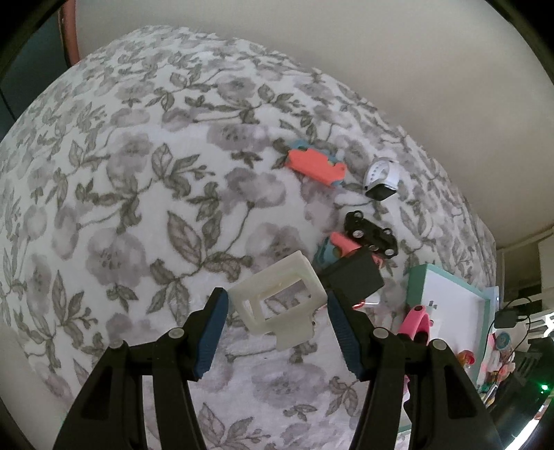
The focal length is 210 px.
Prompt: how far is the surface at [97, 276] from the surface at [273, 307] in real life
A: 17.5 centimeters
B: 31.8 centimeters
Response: A

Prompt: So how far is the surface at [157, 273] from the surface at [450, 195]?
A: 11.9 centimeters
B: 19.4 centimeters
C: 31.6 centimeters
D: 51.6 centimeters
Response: D

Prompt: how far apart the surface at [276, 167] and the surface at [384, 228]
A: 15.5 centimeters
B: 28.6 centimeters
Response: A

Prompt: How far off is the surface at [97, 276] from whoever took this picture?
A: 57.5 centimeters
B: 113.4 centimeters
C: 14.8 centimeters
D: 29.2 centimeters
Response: C

